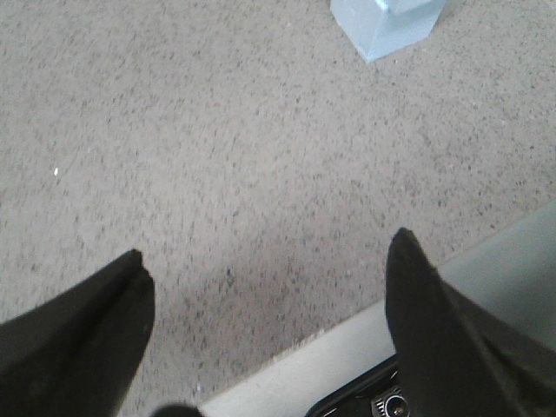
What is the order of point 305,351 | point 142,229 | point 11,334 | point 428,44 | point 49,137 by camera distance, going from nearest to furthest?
1. point 11,334
2. point 305,351
3. point 142,229
4. point 49,137
5. point 428,44

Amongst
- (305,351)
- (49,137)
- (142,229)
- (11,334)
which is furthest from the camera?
(49,137)

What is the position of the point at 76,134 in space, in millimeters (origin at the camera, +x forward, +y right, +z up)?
(319, -150, 41)

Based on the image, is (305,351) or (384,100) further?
(384,100)

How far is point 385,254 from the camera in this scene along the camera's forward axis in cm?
28.9

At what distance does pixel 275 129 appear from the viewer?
0.321 metres

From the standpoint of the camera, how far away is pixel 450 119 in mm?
325

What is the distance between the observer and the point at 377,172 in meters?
0.310

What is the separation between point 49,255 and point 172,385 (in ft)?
0.390

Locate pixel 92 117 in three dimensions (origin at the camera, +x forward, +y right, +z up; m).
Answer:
(0.324, -0.141, 0.054)

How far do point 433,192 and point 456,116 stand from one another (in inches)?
2.60

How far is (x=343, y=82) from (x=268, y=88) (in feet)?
0.193

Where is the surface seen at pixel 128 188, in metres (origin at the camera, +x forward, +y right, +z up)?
(0.304, -0.107, 0.000)

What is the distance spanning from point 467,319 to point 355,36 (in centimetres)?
29.6

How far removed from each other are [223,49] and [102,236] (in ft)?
0.567

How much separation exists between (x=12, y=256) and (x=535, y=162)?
1.218 ft

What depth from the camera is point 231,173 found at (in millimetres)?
309

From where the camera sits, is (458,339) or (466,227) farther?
(466,227)

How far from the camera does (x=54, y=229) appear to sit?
0.294 metres

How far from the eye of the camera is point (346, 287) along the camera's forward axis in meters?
0.281

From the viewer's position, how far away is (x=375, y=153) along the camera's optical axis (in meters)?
0.315

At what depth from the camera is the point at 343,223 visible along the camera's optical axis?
296 millimetres
